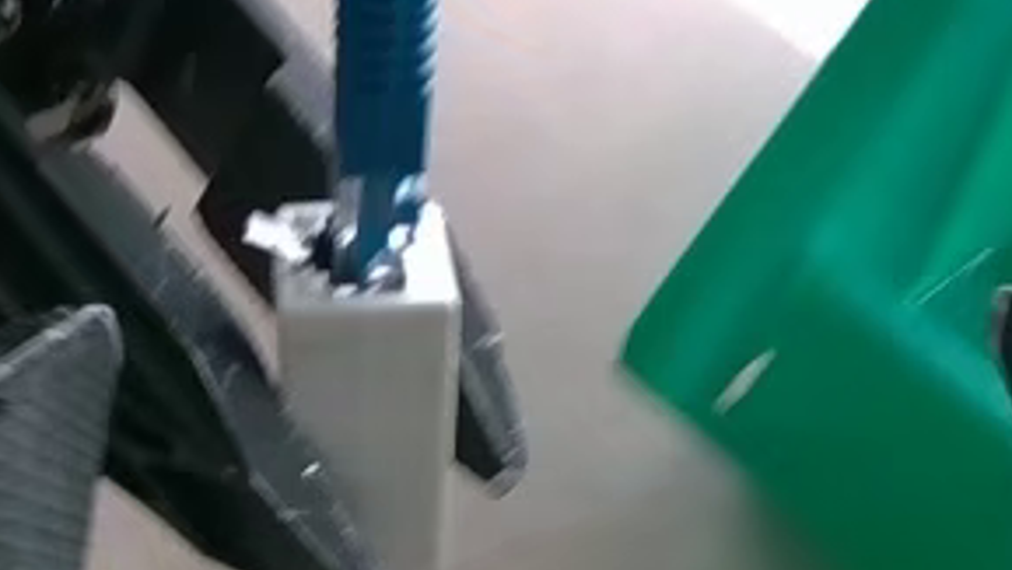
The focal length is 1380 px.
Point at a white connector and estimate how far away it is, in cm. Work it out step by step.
Pixel: (369, 358)
Endpoints: (286, 398), (456, 381)
Span in the image = √((456 − 286)² + (398 − 381)²) = 171 px
Actual span ≈ 1.6 cm
Distance from the camera = focal length × actual span / span in the image = 1380 × 1.6 / 171 = 12.9 cm
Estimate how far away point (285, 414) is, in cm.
13.1
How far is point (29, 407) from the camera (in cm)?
8.6
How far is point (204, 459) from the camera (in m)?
0.129
